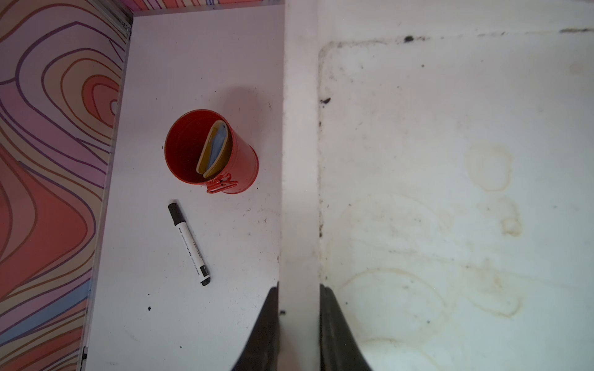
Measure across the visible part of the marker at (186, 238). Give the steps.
True span ≈ 14.7 cm
Edge pixels: (171, 203), (207, 283)
Span in the image = sqrt((207 - 171)^2 + (283 - 203)^2) = 88 px
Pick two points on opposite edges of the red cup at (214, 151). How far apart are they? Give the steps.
True span ≈ 8.9 cm
Edge pixels: (183, 181), (235, 132)
Span in the image = sqrt((235 - 183)^2 + (181 - 132)^2) = 71 px
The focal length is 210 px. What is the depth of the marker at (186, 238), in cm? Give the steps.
Depth = focal length * true span / span in the image = 210 * 14.7 / 88 = 35.1 cm
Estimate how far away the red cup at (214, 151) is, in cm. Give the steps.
Depth = focal length * true span / span in the image = 210 * 8.9 / 71 = 26.3 cm
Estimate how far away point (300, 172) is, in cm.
8.7
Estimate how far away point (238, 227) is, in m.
0.36
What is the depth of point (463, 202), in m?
0.12
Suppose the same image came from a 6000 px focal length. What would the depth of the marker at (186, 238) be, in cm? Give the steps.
Depth = focal length * true span / span in the image = 6000 * 14.7 / 88 = 1002.3 cm
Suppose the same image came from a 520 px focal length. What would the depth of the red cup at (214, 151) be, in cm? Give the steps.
Depth = focal length * true span / span in the image = 520 * 8.9 / 71 = 65.2 cm
